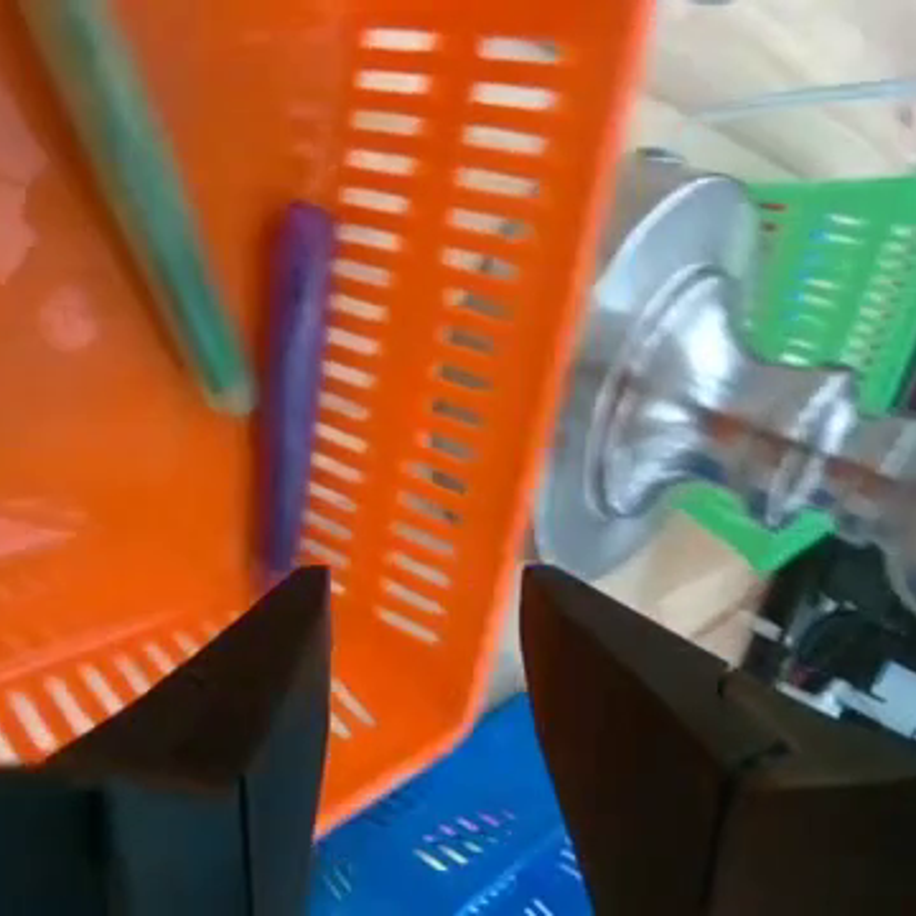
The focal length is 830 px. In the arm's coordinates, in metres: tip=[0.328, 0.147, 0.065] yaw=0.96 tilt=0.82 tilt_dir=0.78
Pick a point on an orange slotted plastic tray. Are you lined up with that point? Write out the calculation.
Orange slotted plastic tray: pixel (176, 360)
Where the gripper would land if lowered straight down: (131, 446)
Gap right in the image ≈ 0.010 m
Gap up in the image ≈ 0.015 m
Image right, in the arm's axes = (cos(yaw), sin(yaw)) = (cos(0.96), sin(0.96)) = (0.574, 0.819)
Image up, in the arm's axes = (-sin(yaw), cos(yaw)) = (-0.819, 0.574)
Move = gap right × image right + gap up × image up = 0.010 × (0.574, 0.819) + 0.015 × (-0.819, 0.574) = (-0.007, 0.017) m
Target = tip + move = (0.328, 0.147) + (-0.007, 0.017) = (0.321, 0.164) m
Distance to move = √((-0.007)² + 0.017²) = 0.018 m
Lined up (within 0.02 m)? 0.018 < 0.02, so yes
